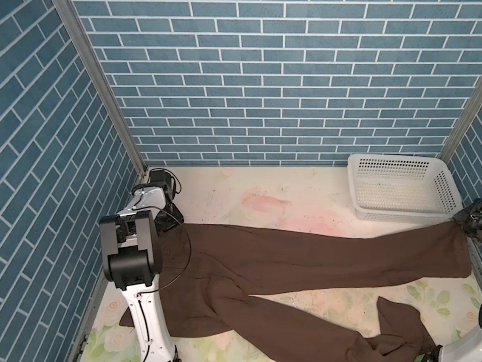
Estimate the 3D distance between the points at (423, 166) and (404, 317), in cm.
55.5
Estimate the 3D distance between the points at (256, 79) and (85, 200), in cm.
62.8
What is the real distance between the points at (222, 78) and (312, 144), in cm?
40.7
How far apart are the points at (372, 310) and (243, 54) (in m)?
0.82
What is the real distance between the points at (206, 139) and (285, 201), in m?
0.38
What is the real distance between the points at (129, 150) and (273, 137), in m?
0.55
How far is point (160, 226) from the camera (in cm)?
93.9
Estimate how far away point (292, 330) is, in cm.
80.9
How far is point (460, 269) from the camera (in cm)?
90.7
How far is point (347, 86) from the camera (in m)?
1.01
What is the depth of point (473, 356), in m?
0.56
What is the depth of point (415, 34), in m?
0.88
